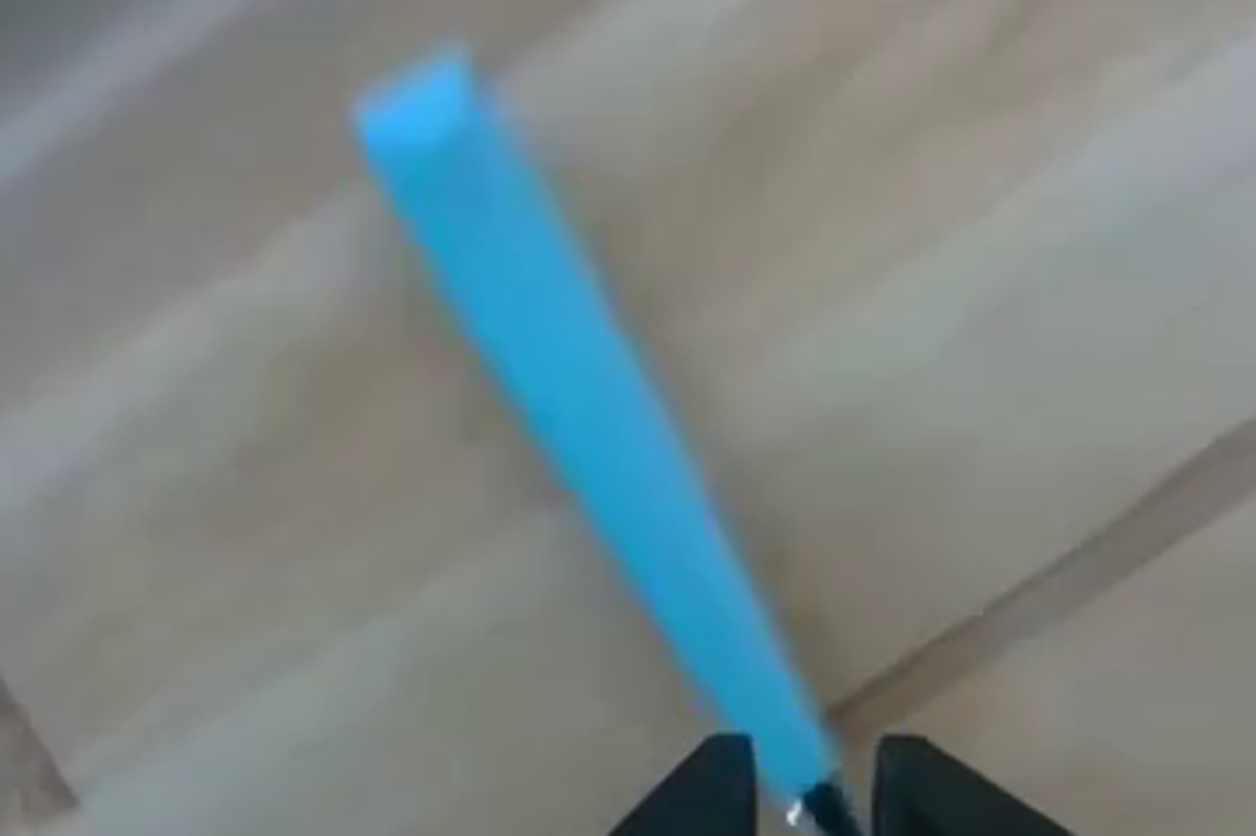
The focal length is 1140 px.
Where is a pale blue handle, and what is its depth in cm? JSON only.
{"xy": [474, 204], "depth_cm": 13.0}
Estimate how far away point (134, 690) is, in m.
0.138
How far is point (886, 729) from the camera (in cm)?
13.2
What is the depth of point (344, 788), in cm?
13.7
